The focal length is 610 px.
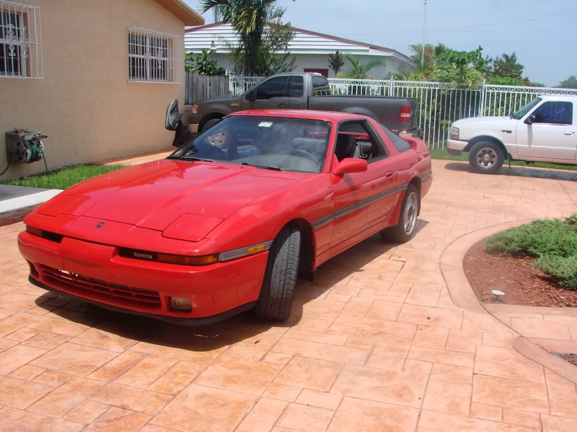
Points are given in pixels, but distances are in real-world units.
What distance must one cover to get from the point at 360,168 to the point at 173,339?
215 cm

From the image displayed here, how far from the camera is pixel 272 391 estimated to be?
362cm

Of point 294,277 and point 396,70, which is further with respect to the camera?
point 396,70

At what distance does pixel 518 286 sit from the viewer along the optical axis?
19.2 ft

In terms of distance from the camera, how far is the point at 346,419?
333 cm

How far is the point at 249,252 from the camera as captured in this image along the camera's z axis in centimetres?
409

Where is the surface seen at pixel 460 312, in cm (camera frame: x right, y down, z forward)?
(143, 80, 509)

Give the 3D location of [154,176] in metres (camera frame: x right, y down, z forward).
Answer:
(-1.10, -0.32, 5.02)

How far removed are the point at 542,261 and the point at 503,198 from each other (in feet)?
15.4

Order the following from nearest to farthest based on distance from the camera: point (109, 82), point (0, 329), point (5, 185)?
point (0, 329) < point (5, 185) < point (109, 82)

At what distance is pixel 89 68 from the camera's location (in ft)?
39.5

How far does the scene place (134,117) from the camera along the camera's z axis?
13758 mm

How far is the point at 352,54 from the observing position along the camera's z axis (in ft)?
91.7

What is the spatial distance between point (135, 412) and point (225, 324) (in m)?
1.35

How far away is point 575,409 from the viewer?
3533 millimetres

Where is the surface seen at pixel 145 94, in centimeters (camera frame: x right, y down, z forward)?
(-328, -279, 1409)

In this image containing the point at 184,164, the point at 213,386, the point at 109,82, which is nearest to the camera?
the point at 213,386

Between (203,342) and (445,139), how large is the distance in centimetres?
1423

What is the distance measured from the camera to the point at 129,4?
1320 cm

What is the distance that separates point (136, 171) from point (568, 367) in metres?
3.64

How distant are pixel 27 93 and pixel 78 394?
26.7 ft

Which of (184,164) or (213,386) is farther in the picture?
(184,164)
